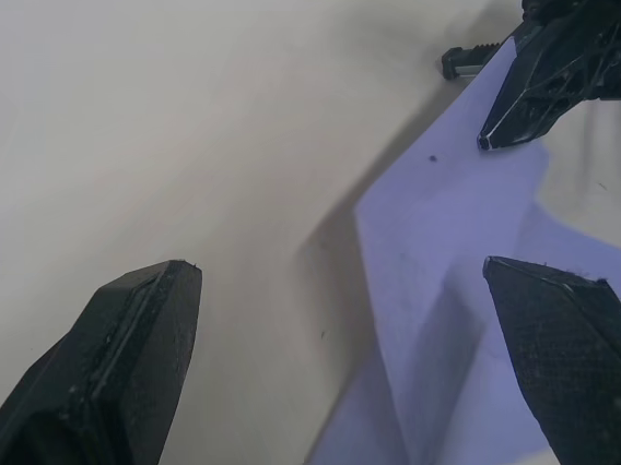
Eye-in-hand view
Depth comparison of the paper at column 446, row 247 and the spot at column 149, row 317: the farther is the paper at column 446, row 247.
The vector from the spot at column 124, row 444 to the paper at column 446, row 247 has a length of 0.104m.
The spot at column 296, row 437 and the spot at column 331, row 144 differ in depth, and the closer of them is the spot at column 296, row 437.
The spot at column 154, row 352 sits 0.069m from the camera.
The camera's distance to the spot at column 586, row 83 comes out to 0.144m.
